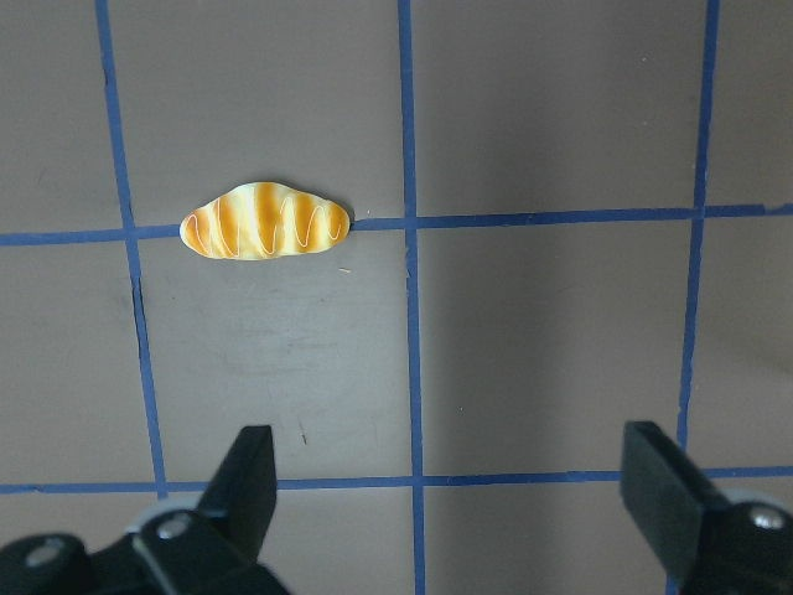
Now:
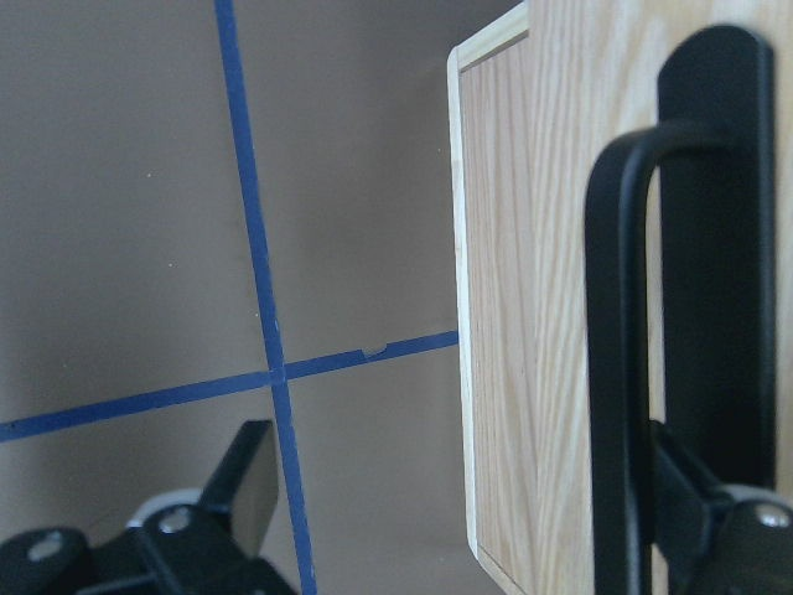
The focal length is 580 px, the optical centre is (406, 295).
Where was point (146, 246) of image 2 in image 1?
[632, 109]
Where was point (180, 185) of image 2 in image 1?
[662, 68]
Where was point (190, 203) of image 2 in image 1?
[665, 81]
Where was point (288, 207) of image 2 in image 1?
[731, 89]
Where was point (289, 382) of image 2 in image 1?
[705, 219]
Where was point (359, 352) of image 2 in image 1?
[761, 206]
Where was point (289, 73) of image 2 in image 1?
out of view
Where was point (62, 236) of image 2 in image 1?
[584, 97]
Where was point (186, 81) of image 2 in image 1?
out of view
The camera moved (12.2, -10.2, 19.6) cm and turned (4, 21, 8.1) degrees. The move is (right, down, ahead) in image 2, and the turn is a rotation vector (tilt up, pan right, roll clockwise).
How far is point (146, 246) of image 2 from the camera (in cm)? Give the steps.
Same point in image 1: (632, 109)
Lens distortion: small
Corrected for the turn = (632, 109) rotated by (-4, -21, -8.1) degrees = (385, 150)
Disparity in x = 385 - 146 = 239 px
Pixels from centre = 385 - 406 = -21 px
Depth = (focal length * move right - pixels from centre * move ahead) / disparity = (580 * 12.2 - (-21) * 19.6) / 239 = (7076 - (-411.6)) / 239 = 7487.6 / 239 = 31.3 cm
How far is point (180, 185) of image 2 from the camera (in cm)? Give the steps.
Same point in image 1: (662, 68)
Lens distortion: small
Corrected for the turn = (662, 68) rotated by (-4, -21, -8.1) degrees = (404, 113)
Disparity in x = 404 - 180 = 224 px
Pixels from centre = 404 - 406 = -2 px
Depth = (focal length * move right - pixels from centre * move ahead) / disparity = (580 * 12.2 - (-2) * 19.6) / 224 = (7076 - (-39.2)) / 224 = 7115.2 / 224 = 31.8 cm
